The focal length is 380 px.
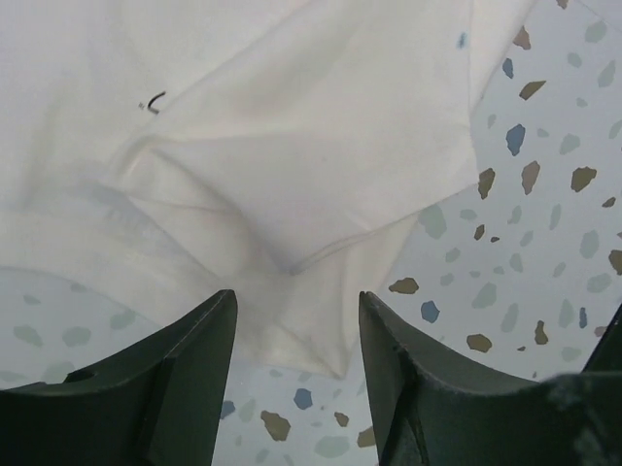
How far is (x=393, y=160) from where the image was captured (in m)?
0.224

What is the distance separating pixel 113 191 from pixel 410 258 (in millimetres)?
176

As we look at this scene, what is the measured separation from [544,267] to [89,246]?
28.4 cm

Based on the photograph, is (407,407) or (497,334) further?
(497,334)

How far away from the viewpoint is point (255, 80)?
203mm

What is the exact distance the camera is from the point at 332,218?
224 mm

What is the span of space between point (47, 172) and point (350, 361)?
0.674 ft

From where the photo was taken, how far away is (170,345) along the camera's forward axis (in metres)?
0.091

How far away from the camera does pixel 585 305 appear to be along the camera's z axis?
0.875 ft

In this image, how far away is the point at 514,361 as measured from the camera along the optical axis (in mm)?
267

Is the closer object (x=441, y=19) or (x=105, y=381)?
(x=105, y=381)

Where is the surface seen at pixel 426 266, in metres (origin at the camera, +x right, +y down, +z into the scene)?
(0.069, 0.019, 0.241)

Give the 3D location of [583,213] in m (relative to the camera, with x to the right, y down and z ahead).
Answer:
(0.179, -0.015, 0.251)

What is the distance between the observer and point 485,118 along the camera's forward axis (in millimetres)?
228

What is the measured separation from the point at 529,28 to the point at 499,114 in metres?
0.051

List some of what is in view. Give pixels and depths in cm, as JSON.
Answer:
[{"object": "cream-white cloth t-shirt", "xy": [293, 147], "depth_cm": 21.3}, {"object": "tiny dark curved fleck", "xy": [153, 100], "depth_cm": 19.7}]

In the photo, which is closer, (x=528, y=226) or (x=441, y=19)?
(x=441, y=19)

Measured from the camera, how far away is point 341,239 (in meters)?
0.227
